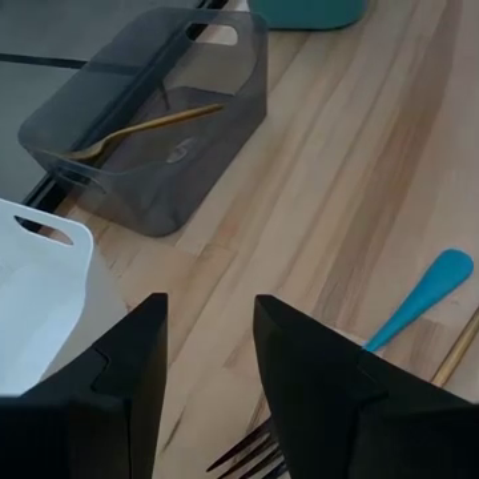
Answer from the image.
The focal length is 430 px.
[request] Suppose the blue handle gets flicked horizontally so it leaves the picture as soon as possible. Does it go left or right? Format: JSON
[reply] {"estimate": "right"}
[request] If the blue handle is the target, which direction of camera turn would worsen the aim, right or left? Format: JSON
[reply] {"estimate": "left"}
